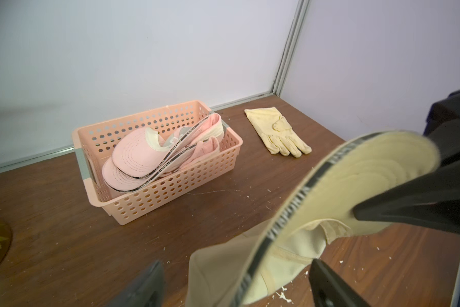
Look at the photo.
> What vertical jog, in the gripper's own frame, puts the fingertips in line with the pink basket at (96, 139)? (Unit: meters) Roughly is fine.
Move 0.03 metres down.
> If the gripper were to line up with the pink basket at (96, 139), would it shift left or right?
The pink basket? left.
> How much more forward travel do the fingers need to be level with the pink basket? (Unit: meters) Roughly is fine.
The pink basket: 0.30 metres.
